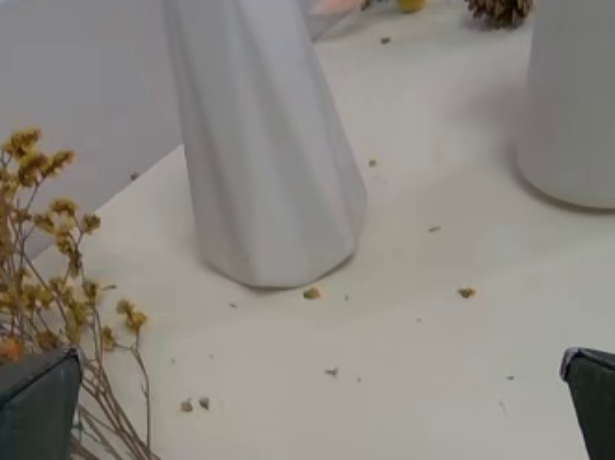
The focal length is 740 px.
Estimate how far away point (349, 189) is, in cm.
32.1
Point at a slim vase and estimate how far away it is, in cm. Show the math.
Location: (276, 183)
Endpoints: (182, 112), (328, 91)
Size in pixels = sqrt((328 - 182)^2 + (112 - 91)^2) = 148 px
Physical size: about 5.9 cm
Distance from the camera = focal length * physical size / size in pixels = 740 * 5.9 / 148 = 29.5 cm
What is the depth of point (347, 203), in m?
0.318
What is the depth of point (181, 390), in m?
0.301
